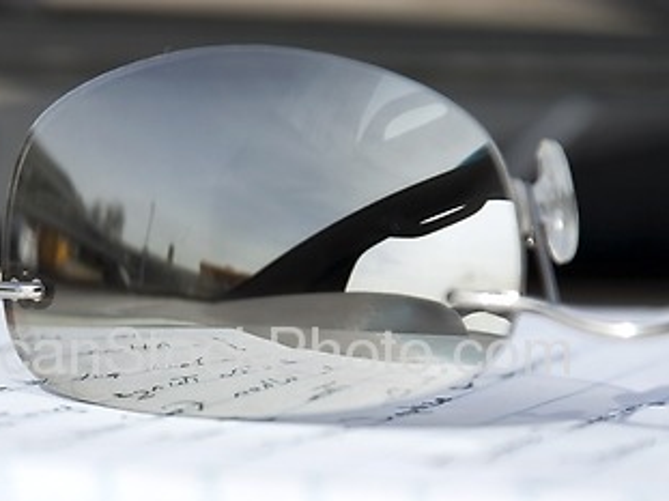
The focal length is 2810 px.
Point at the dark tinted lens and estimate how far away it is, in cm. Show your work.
Location: (257, 237)
Edges: (7, 241), (515, 233)
Size in pixels = √((515 − 7)² + (241 − 233)²) = 508 px
Real size ≈ 5.7 cm
Depth = focal length × real size / size in pixels = 2810 × 5.7 / 508 = 31.5 cm
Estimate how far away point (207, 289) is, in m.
0.314
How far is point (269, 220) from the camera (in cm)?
31.3
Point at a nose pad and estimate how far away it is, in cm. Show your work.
Location: (551, 205)
Edges: (547, 140), (558, 263)
Size in pixels = √((558 − 547)² + (263 − 140)²) = 123 px
Real size ≈ 1.4 cm
Depth = focal length × real size / size in pixels = 2810 × 1.4 / 123 = 32.0 cm
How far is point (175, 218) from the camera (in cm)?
31.4
